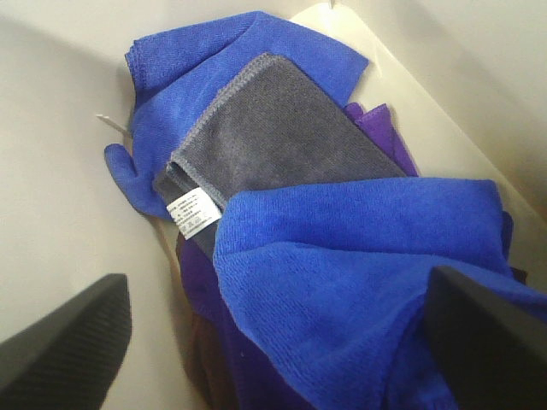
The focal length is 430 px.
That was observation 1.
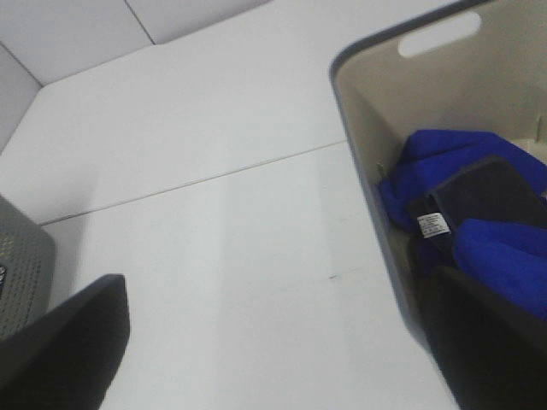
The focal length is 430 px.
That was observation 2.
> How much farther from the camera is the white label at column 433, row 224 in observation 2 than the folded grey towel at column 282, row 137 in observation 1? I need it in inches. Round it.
9 inches.
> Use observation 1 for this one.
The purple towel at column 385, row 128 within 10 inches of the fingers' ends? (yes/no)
Yes.
